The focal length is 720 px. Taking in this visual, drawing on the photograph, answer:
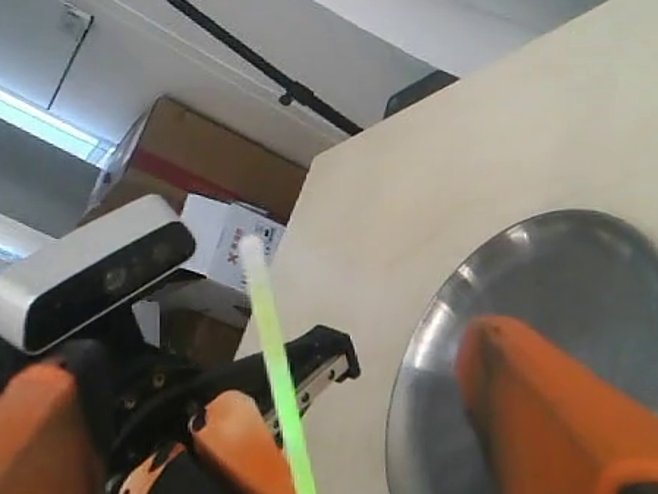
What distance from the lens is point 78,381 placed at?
11.2cm

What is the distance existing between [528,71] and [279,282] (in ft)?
1.688

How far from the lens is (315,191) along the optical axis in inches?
42.89

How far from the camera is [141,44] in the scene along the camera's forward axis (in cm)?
195.4

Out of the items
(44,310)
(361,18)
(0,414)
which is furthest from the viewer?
(361,18)

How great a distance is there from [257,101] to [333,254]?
46.88 inches

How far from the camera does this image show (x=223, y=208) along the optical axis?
2.081 metres

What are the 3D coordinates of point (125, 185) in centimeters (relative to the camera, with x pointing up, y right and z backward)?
(18.5, -61.6, -214.9)

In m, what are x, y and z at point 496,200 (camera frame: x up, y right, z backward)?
(0.041, 0.142, -0.627)

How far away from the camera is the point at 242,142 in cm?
223.4

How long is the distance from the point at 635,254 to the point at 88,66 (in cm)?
206.0

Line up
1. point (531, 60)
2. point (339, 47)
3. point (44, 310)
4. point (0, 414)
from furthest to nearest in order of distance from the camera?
point (339, 47)
point (531, 60)
point (44, 310)
point (0, 414)

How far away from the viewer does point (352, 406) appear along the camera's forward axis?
698 mm

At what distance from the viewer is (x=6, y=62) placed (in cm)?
235.7

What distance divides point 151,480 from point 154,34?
1.821 m

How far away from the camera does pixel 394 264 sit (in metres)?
0.750

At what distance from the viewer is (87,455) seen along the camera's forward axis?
0.120 metres

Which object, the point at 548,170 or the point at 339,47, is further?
the point at 339,47

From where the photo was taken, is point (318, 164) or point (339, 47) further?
point (339, 47)

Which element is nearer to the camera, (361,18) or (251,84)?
(361,18)

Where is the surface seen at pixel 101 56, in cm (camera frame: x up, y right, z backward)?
(56.9, -67.9, -209.8)

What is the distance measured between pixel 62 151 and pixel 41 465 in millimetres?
2940

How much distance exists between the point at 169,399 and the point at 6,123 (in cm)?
284.1
